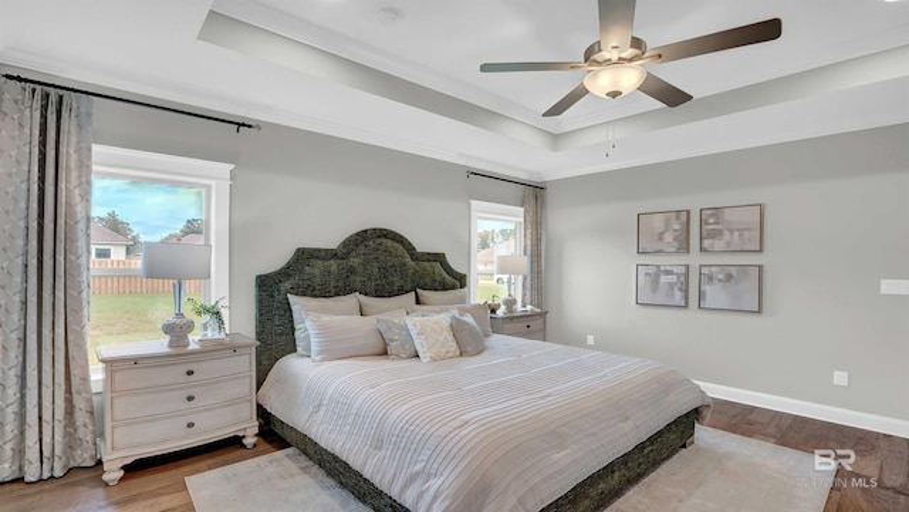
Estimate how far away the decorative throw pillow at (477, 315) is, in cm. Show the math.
Edge pixels: (456, 306), (490, 335)
Real size ≈ 40.4 cm
Size in the image = √((490 - 456)² + (335 - 306)²) = 45 px
Focal length ≈ 440 px
Depth = focal length × real size / size in the image = 440 × 40.4 / 45 = 395.0 cm
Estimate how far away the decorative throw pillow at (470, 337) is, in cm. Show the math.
Edge pixels: (461, 315), (476, 355)
Real size ≈ 32.4 cm
Size in the image = √((476 - 461)² + (355 - 315)²) = 43 px
Depth = focal length × real size / size in the image = 440 × 32.4 / 43 = 331.5 cm
